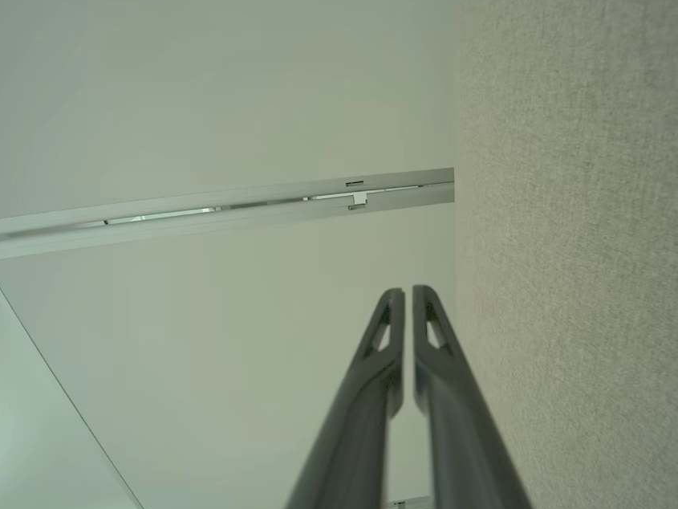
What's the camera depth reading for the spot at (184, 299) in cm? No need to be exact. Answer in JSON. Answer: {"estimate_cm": 85}
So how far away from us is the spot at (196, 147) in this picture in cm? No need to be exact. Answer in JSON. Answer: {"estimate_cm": 74}
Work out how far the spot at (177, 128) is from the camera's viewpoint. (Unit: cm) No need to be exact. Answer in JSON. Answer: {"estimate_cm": 72}
